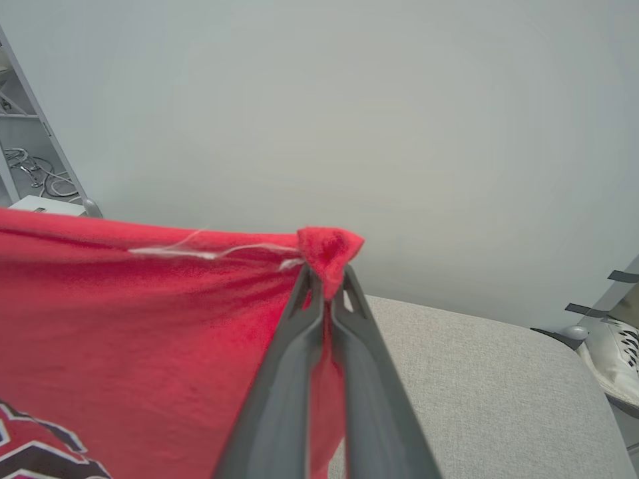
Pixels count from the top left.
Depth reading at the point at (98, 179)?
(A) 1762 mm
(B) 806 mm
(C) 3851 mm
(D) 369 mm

B

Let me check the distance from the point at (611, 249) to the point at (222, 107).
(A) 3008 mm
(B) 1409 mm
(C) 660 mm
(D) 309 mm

C

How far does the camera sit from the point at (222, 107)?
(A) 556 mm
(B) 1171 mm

A

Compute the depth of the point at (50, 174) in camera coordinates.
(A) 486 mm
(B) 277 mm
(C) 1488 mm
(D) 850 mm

C

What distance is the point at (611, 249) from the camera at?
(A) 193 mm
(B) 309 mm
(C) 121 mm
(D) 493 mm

D

